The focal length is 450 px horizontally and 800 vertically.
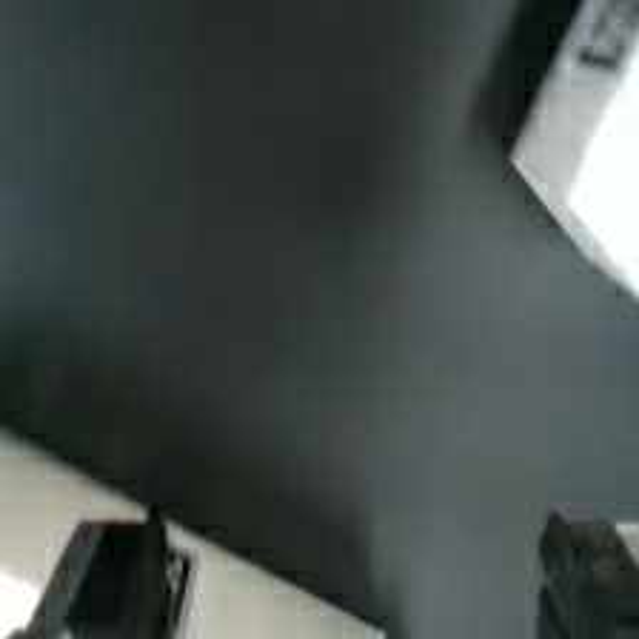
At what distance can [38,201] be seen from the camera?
0.133 meters

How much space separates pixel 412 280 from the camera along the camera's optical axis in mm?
143

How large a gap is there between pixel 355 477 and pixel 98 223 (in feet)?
0.307

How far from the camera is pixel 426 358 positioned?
14.9 centimetres

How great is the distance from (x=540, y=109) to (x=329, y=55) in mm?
62

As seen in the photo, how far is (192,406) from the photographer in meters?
0.148

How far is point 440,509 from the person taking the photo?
0.161 m

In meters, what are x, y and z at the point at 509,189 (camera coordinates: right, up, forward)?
(0.057, 0.022, 0.139)

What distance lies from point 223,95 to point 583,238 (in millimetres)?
102

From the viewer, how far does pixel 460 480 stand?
159 millimetres

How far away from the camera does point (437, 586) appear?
0.167m

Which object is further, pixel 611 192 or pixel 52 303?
pixel 52 303

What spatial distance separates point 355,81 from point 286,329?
4.8cm

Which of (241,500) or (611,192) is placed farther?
(241,500)

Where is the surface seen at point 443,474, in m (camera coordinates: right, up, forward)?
(0.042, -0.032, 0.158)

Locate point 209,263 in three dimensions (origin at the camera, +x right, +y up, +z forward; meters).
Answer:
(-0.035, 0.009, 0.139)

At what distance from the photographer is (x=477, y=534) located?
164 millimetres

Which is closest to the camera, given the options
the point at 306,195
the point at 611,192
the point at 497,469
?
the point at 611,192

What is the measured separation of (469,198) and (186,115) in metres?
0.086

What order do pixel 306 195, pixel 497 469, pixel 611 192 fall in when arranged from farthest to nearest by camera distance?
pixel 497 469, pixel 306 195, pixel 611 192

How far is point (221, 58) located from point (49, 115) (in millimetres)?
49

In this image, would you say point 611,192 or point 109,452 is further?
point 109,452

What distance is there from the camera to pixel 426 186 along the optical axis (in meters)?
0.138
